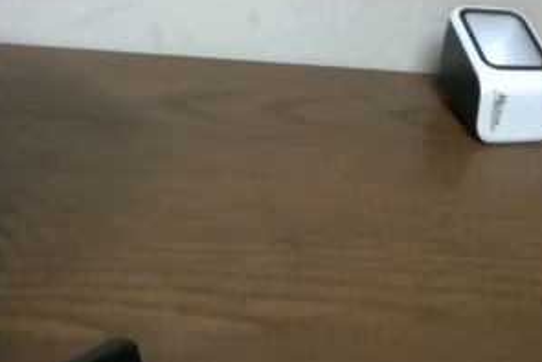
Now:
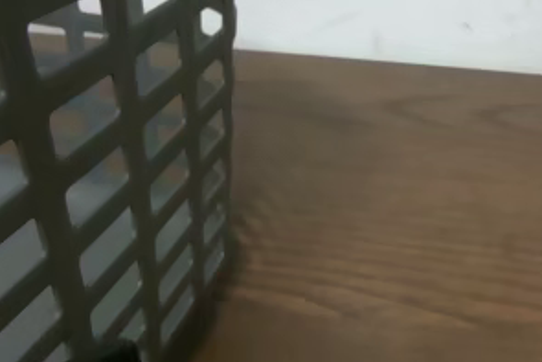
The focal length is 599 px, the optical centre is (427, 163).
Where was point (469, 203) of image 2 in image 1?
[255, 200]
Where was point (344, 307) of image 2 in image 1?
[109, 324]
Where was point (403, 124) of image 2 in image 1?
[185, 121]
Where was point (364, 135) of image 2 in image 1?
[140, 134]
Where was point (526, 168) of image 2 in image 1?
[316, 160]
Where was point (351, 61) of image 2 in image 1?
[127, 54]
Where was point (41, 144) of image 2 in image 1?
out of view
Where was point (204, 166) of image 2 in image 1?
out of view
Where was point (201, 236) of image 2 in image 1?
out of view
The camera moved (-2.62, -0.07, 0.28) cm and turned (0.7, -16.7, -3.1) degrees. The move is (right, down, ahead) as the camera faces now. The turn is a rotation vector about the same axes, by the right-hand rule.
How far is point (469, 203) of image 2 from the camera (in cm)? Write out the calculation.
Match in image 1: (255, 200)
Lens distortion: small
With the camera's turn undone = (255, 200) rotated by (-0.7, 16.7, 3.1) degrees = (432, 201)
Disparity in x = 432 - 469 = -37 px
Pixels from centre = 432 - 427 = 5 px
Depth = (focal length * move right - pixels from centre * move ahead) / disparity = (599 * (-2.62) - 5 * 0.28) / (-37) = (-1569.38 - 1.4) / (-37) = -1570.78 / (-37) = 42.5 cm
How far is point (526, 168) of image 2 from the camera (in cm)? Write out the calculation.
Match in image 1: (316, 160)
Lens distortion: small
With the camera's turn undone = (316, 160) rotated by (-0.7, 16.7, 3.1) degrees = (492, 166)
Disparity in x = 492 - 526 = -34 px
Pixels from centre = 492 - 427 = 65 px
Depth = (focal length * move right - pixels from centre * move ahead) / disparity = (599 * (-2.62) - 65 * 0.28) / (-34) = (-1569.38 - 18.2) / (-34) = -1587.58 / (-34) = 46.7 cm
